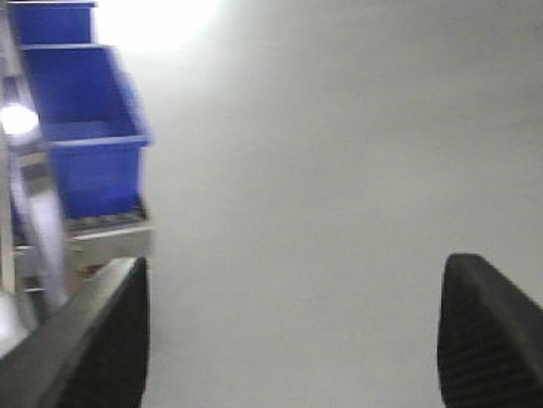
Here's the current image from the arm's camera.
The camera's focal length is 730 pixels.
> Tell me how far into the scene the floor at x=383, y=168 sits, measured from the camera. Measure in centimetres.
roughly 179.1 cm
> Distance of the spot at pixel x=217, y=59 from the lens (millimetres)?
roughly 2183 mm
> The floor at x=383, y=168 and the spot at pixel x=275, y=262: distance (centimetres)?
roughly 40.3 cm
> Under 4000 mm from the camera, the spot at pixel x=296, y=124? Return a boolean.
true
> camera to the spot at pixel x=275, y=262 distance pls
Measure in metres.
roughly 1.576 m
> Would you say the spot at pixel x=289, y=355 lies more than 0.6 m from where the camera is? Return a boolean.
true
